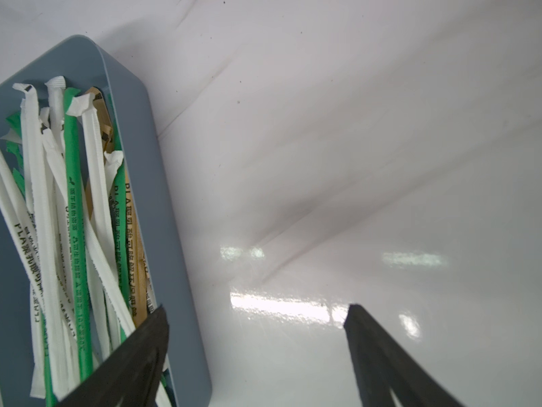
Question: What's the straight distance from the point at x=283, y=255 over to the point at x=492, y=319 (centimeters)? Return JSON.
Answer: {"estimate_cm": 11}

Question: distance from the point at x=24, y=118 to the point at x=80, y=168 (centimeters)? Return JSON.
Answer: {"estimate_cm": 6}

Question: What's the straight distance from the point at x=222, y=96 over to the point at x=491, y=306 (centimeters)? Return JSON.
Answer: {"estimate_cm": 19}

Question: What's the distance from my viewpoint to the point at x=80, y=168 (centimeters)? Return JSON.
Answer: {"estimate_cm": 16}

